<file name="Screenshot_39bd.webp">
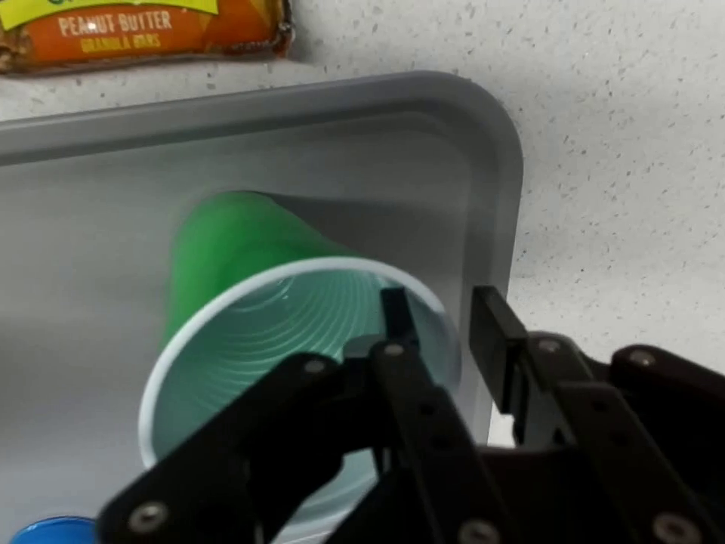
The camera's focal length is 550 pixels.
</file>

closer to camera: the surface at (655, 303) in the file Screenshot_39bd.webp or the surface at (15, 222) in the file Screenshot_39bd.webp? the surface at (15, 222) in the file Screenshot_39bd.webp
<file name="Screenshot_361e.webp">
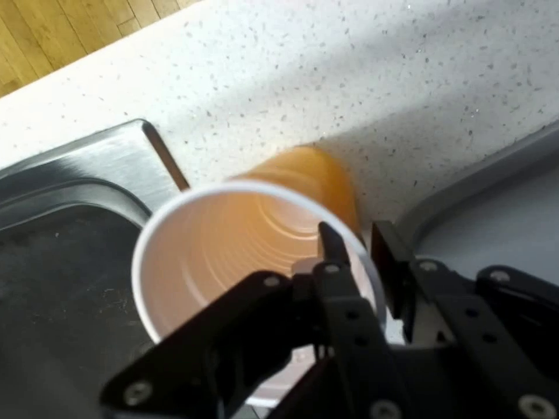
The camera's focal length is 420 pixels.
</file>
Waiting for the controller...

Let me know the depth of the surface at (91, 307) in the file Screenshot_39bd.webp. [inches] 10.0 inches
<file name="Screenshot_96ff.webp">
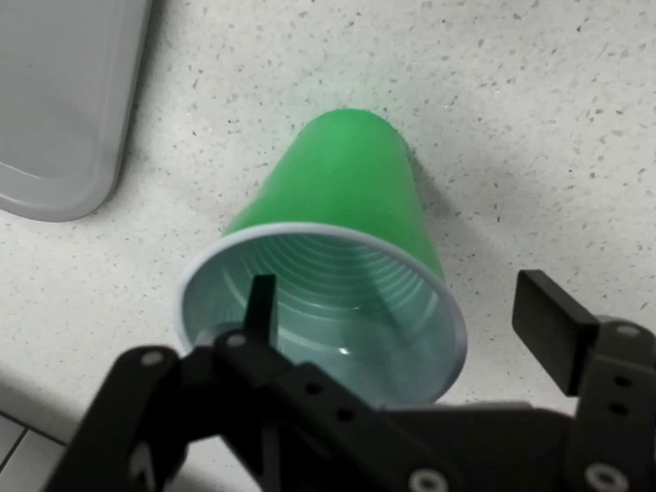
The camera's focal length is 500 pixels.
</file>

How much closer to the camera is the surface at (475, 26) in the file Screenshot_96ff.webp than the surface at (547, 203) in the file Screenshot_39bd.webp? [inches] 3.7 inches
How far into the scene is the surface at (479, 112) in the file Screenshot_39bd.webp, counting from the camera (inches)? 9.6 inches
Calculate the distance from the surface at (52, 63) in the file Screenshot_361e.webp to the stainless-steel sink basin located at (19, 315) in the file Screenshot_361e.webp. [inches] 35.1 inches
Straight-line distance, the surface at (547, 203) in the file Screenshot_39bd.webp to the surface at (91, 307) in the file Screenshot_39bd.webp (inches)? 9.3 inches
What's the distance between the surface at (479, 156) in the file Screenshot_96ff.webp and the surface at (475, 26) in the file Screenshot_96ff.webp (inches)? 2.3 inches
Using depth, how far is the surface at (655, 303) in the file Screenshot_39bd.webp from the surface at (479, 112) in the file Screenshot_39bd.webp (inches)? 8.1 inches
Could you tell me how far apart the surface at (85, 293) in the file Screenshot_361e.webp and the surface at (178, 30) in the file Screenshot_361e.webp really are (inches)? 14.0 inches
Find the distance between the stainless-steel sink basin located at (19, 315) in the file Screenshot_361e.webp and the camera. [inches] 18.7 inches
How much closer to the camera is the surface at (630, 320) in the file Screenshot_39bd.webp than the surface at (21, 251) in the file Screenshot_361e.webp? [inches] 3.1 inches
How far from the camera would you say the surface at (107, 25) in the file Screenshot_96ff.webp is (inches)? 8.7 inches
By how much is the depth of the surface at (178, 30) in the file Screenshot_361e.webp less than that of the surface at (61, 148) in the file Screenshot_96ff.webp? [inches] 1.5 inches
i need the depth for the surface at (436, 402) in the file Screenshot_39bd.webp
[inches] 3.9 inches
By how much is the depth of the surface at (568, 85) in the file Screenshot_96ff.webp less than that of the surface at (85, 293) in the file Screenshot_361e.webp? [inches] 10.5 inches
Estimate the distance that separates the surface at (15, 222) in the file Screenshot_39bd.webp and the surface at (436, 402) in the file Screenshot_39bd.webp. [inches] 8.1 inches
